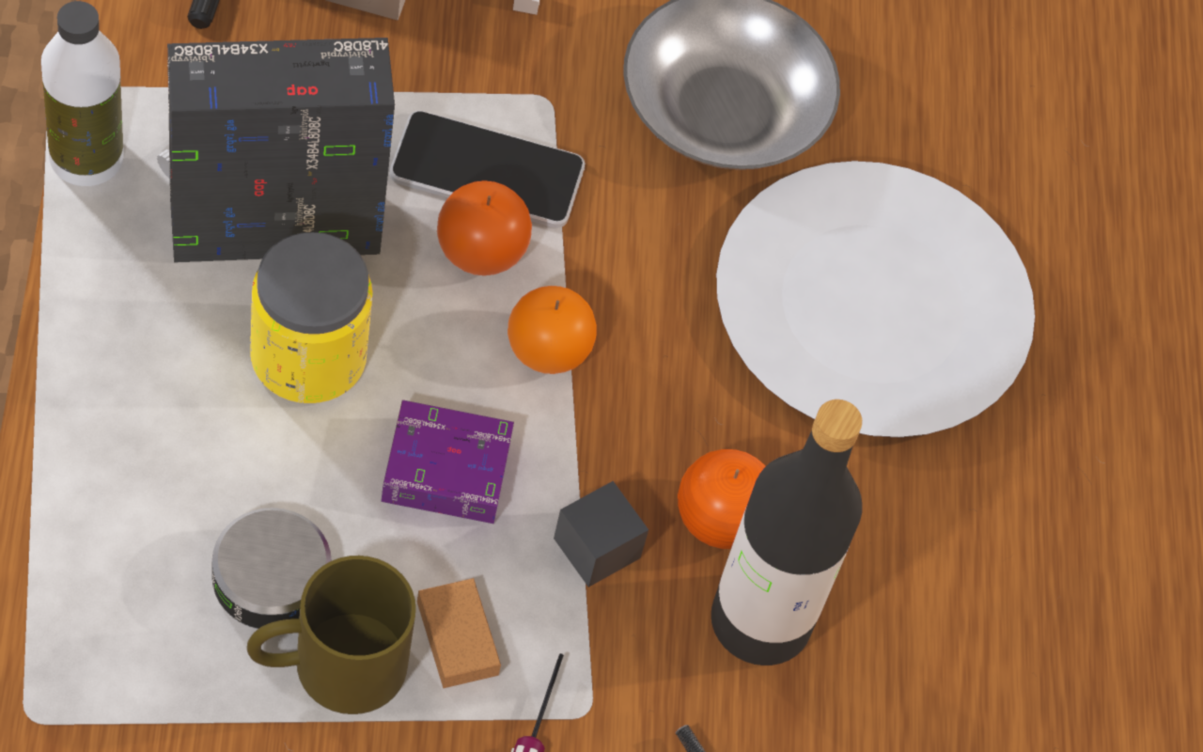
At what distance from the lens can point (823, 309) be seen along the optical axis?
2.253m

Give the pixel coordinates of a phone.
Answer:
(487,157)

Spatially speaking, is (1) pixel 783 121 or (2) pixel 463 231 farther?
(1) pixel 783 121

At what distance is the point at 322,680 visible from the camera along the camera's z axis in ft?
6.565

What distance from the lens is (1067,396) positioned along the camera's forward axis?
224.4 cm

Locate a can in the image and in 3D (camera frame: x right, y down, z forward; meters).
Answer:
(266,565), at (-0.239, 0.135, 2.049)

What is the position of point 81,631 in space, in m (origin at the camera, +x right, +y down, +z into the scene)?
(-0.370, 0.182, 2.045)

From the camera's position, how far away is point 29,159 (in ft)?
10.560

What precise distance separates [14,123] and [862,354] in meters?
1.352

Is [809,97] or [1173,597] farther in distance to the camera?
[809,97]

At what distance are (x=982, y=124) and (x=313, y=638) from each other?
758 mm

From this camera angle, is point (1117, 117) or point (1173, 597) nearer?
point (1173, 597)

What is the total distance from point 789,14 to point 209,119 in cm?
54.0

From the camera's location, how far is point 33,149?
3.226 m

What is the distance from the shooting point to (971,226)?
7.542 feet

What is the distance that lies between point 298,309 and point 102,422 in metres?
0.184

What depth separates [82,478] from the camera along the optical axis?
6.906 ft

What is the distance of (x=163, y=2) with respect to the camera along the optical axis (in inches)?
91.74

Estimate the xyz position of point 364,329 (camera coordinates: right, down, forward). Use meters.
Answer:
(-0.174, -0.034, 2.107)
